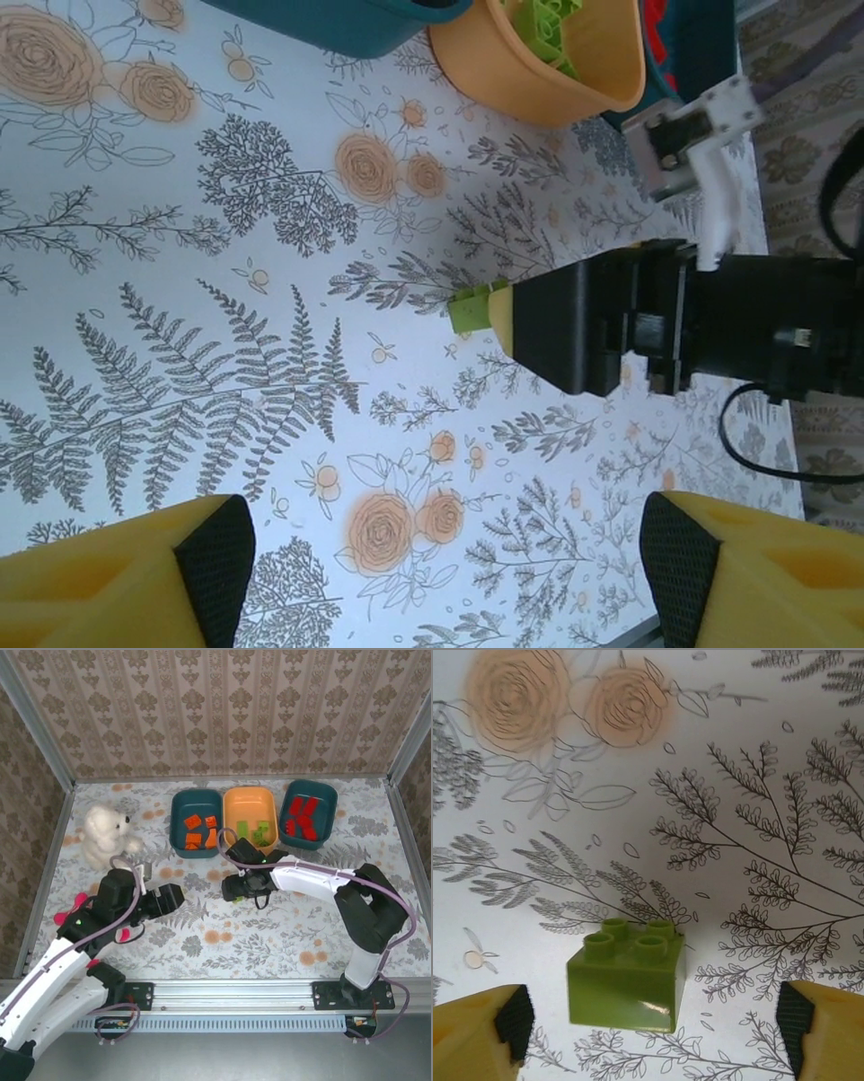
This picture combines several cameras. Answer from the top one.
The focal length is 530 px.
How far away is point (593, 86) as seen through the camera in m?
0.397

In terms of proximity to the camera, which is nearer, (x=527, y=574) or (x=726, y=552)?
(x=726, y=552)

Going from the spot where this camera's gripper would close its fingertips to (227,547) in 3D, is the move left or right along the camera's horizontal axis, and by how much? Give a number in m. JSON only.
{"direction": "left", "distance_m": 0.036}

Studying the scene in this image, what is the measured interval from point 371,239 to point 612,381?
0.477 ft

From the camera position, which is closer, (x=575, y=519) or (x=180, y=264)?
(x=180, y=264)

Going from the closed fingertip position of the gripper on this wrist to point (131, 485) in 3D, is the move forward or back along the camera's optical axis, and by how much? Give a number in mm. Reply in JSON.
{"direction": "forward", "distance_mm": 108}

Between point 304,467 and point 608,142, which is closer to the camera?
point 304,467

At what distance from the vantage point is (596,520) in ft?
1.238

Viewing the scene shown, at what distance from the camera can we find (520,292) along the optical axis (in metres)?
0.242

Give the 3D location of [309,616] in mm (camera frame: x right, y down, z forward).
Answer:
(-58, 133, 238)

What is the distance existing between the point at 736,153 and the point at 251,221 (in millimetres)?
635

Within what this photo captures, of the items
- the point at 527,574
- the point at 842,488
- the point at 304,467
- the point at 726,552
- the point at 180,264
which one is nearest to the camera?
the point at 726,552

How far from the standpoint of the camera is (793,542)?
0.069 meters

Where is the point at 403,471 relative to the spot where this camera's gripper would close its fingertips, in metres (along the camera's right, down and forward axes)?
(-0.020, 0.044, 0.186)

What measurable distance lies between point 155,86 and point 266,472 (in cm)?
17.6

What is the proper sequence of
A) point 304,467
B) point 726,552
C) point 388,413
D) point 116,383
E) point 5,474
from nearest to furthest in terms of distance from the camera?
point 726,552 → point 5,474 → point 116,383 → point 304,467 → point 388,413

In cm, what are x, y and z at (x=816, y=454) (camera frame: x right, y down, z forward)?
(49.6, 16.9, 67.9)

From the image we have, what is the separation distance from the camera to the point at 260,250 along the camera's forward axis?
0.809ft

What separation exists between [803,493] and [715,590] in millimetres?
778

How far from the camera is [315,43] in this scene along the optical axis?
274 millimetres

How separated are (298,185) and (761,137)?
29.45 inches

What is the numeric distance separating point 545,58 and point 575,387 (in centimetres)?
27.2

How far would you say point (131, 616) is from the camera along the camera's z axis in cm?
6.0

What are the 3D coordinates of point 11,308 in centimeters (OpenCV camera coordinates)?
(-15.2, -0.6, 18.6)

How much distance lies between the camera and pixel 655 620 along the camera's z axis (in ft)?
1.333

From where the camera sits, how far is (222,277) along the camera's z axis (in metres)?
0.234

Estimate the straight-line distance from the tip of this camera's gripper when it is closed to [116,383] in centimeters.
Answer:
16.8
